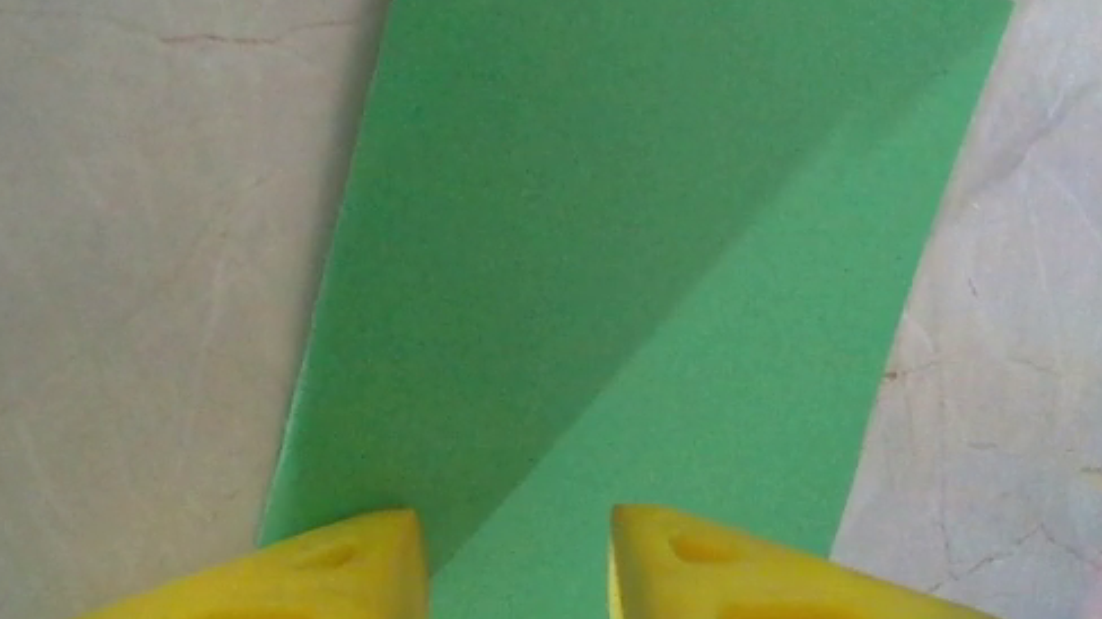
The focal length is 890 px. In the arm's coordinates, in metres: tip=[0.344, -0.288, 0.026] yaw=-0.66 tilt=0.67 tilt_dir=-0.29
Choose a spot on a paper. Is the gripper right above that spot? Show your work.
Paper: at (678, 80)
Where the gripper would land: (478, 528)
Offset right in the image ≈ 0.025 m
Offset up in the image ≈ 0.047 m
Image right, in the arm's axes = (cos(yaw), sin(yaw)) = (cos(-0.66), sin(-0.66)) = (0.790, -0.613)
Image up, in the arm's axes = (-sin(yaw), cos(yaw)) = (0.613, 0.790)
Move = offset right × image right + offset up × image up = 0.025 × (0.790, -0.613) + 0.047 × (0.613, 0.790) = (0.049, 0.022) m
Goal = tip + move = (0.344, -0.288) + (0.049, 0.022) = (0.393, -0.266) m
Length of the move = √(0.049² + 0.022²) = 0.054 m
Lined up (within 0.02 m)? 0.054 ≥ 0.02, so no
